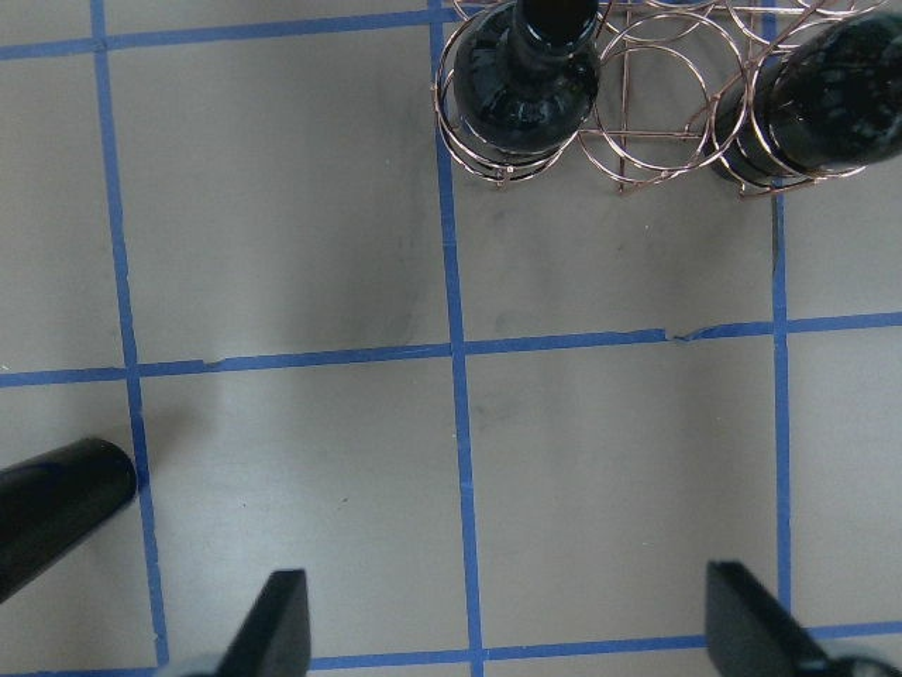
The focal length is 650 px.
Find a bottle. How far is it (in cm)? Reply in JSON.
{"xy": [527, 57], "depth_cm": 24.5}
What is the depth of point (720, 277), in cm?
47.7
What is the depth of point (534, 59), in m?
0.243
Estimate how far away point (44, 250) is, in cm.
48.1
